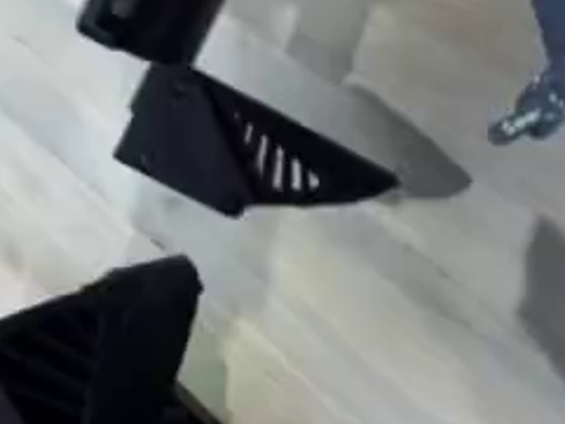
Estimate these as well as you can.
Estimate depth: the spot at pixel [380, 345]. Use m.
0.414 metres
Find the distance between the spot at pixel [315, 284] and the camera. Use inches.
17.2 inches
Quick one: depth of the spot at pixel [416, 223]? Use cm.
40.0 centimetres
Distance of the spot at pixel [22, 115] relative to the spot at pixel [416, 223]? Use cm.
29.4 centimetres
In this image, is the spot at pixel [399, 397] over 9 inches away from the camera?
yes
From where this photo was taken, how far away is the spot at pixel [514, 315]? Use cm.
37.1 centimetres
